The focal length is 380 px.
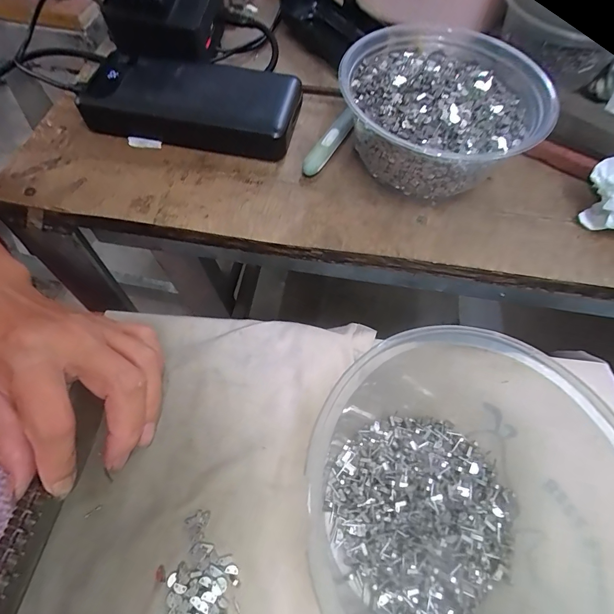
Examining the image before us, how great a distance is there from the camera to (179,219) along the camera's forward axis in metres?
0.257

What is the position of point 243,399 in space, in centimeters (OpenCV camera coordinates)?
(-3.8, 5.5, 22.5)

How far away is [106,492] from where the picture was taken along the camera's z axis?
0.198m

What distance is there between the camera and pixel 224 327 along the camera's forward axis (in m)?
0.257

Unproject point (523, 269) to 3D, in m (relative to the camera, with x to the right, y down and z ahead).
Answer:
(0.139, -0.024, 0.244)

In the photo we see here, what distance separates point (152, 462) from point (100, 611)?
0.065m

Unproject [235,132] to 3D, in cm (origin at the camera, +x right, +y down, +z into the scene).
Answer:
(-5.1, -12.4, 27.1)

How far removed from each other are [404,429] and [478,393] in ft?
0.196

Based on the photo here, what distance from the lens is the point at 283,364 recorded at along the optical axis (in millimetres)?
238

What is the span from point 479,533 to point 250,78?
1.096 feet

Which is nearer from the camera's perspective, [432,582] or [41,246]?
[432,582]

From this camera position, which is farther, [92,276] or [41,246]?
[92,276]

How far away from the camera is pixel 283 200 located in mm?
271

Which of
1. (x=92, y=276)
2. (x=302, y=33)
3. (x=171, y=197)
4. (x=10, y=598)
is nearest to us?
(x=10, y=598)

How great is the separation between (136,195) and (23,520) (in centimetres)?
19.8

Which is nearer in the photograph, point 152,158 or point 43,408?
point 43,408

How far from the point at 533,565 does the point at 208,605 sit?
16.9cm

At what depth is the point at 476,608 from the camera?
0.608 ft

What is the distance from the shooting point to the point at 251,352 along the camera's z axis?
0.246 m

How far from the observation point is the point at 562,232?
0.869 feet

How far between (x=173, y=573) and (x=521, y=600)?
0.175 m

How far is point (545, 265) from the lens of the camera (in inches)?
9.69

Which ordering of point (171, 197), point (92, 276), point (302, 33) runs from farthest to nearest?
point (302, 33) → point (92, 276) → point (171, 197)
